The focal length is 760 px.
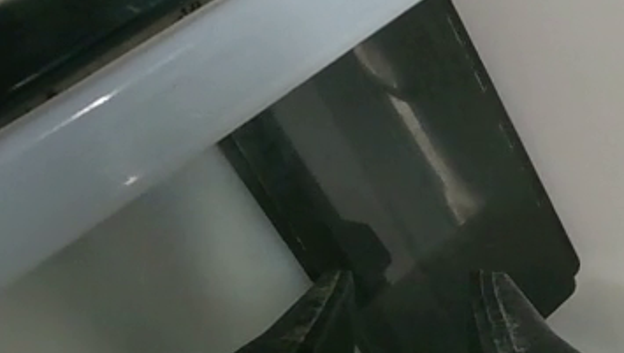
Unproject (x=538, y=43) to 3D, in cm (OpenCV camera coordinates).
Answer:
(4.5, -2.6, 14.5)

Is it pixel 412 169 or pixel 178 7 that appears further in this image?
pixel 412 169

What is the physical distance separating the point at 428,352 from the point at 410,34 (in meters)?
0.072

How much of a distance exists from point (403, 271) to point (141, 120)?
0.350 feet

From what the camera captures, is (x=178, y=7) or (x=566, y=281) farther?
(x=566, y=281)

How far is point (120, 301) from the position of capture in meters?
0.151

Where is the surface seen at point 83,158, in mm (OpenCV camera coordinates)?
(-19, -1, 70)

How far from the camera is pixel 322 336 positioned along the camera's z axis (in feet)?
0.359

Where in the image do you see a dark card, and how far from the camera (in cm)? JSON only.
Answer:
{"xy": [401, 169], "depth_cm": 16.6}

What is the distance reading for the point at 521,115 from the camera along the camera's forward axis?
16.8cm

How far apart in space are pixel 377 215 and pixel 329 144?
0.062ft

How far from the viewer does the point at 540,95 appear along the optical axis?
0.156 m

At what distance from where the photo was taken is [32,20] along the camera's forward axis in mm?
68

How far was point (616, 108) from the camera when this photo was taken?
5.38 inches

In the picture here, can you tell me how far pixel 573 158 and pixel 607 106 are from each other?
0.023 m

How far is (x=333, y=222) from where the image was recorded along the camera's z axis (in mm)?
162

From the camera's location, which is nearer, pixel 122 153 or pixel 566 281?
pixel 122 153

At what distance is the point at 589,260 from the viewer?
0.589 ft
